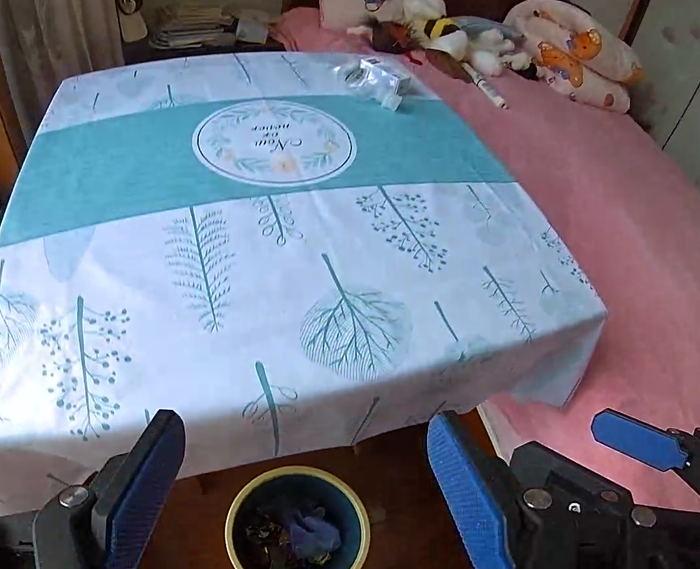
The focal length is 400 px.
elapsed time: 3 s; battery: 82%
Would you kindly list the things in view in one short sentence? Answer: I can see a table with a patterned cloth, a bin, a bed with a pink cover, some plush toys, a curtain and gripper jaws.
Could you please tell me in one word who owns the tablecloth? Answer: Unknown
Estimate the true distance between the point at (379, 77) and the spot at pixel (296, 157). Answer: 27.5 centimeters.
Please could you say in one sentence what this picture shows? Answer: It shows a room where a table covered with a white and teal plant-patterned cloth stands beside a pink-covered bed, with gripper jaws in the foreground.
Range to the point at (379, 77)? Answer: 60.9 centimeters.
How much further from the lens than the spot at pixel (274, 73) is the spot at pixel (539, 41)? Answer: 84.6 centimeters.
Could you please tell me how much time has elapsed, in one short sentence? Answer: The elapsed time is 3 s.
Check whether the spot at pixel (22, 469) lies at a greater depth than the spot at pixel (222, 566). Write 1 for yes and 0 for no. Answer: 0
